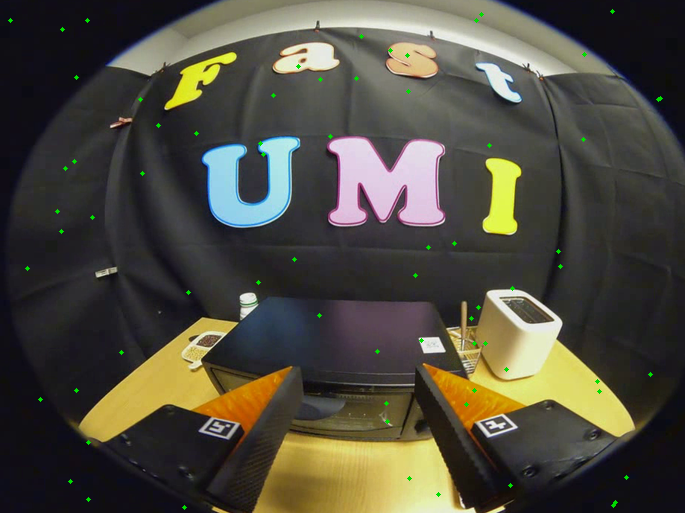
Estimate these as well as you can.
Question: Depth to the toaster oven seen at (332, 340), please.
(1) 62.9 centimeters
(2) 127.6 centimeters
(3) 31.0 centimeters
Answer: 3

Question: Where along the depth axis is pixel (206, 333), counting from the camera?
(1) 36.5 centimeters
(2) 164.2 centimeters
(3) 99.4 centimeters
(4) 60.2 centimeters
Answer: 4

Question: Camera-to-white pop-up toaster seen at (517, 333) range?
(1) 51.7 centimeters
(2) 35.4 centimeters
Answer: 2

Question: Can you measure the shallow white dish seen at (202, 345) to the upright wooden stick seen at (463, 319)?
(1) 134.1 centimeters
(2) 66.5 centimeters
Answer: 2

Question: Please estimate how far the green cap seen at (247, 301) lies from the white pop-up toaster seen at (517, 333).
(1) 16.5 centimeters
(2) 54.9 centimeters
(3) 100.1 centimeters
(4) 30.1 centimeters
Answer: 2

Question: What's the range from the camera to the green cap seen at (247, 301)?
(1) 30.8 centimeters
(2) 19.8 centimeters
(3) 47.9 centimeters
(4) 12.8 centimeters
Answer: 3

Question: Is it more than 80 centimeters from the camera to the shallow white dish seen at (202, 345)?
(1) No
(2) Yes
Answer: 1

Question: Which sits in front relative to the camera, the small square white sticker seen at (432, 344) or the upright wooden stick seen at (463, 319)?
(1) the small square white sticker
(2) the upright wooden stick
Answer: 1

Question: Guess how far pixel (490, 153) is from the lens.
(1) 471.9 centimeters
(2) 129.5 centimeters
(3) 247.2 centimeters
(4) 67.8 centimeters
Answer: 4

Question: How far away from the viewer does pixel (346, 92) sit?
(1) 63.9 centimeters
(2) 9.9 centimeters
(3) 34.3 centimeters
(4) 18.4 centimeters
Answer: 1

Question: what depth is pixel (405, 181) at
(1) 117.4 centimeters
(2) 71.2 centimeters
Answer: 2

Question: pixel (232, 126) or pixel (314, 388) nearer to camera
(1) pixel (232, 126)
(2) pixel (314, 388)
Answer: 2

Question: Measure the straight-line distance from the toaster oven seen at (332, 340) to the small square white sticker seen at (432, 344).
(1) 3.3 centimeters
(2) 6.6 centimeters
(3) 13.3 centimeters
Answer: 3

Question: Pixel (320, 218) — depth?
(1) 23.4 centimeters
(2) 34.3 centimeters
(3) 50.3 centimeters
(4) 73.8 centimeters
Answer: 4

